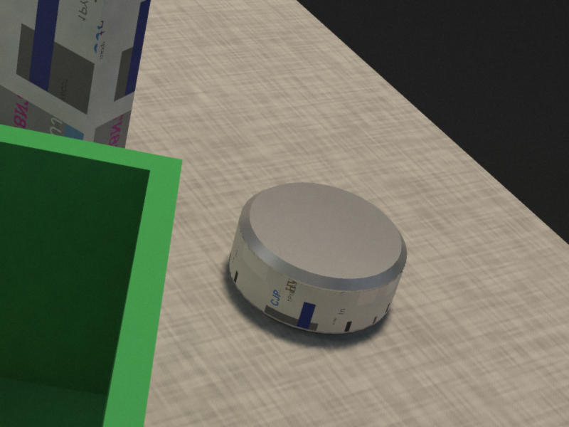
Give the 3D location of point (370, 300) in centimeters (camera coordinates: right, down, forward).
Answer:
(4.1, 4.1, 56.5)

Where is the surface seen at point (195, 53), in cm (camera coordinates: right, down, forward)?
(-5.8, -10.4, 77.2)

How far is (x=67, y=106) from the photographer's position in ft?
1.858

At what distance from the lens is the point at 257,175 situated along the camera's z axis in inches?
26.48

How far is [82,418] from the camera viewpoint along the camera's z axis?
49.1cm

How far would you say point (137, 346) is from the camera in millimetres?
361

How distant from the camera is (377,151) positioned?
724 millimetres

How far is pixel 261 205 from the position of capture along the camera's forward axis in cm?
58.7

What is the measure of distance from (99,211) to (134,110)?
10.14 inches

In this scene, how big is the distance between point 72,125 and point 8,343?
0.126 metres

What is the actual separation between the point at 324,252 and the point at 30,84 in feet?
0.537

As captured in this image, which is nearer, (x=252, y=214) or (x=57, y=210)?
(x=57, y=210)

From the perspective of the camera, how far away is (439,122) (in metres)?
2.276

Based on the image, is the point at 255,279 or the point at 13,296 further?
the point at 255,279

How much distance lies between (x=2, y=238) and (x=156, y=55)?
1.060ft

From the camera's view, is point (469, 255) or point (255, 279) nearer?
point (255, 279)

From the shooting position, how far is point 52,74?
22.16 inches
